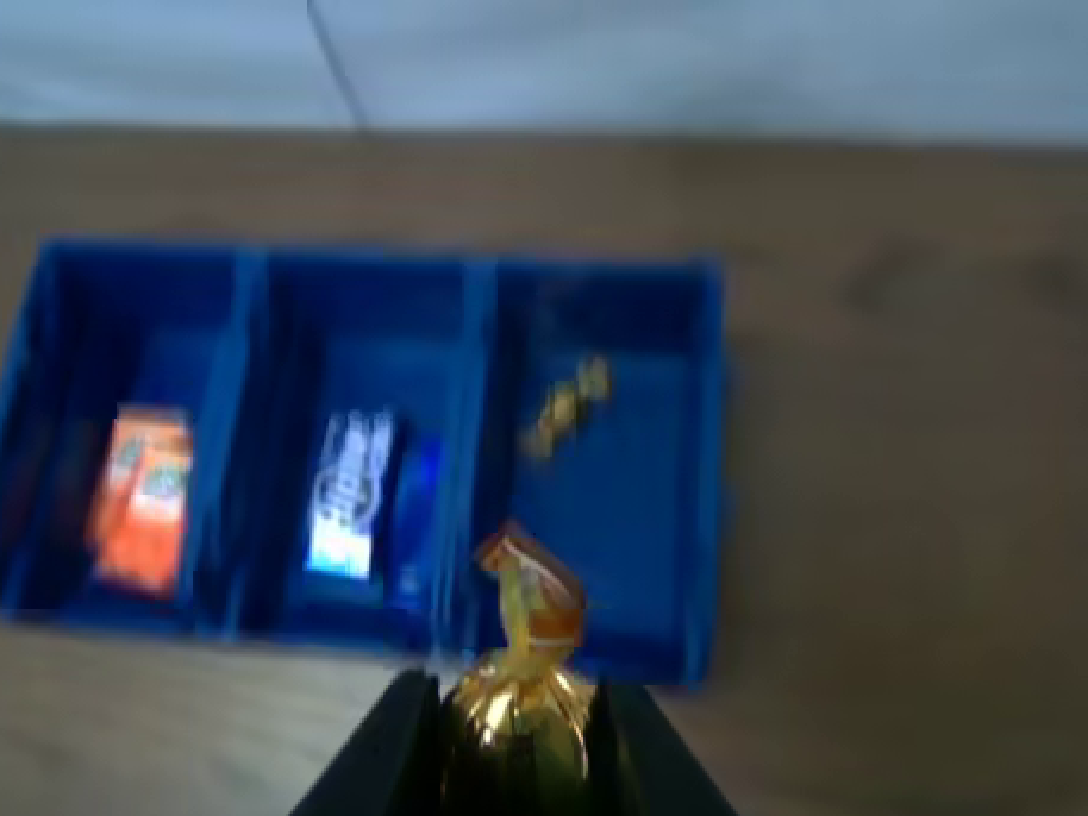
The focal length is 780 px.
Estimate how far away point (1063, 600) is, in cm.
34.2
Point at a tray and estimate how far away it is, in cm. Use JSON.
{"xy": [263, 336], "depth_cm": 32.5}
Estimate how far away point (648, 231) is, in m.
0.410
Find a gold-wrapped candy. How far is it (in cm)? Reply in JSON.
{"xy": [517, 783], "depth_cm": 7.9}
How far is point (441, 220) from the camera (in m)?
0.420
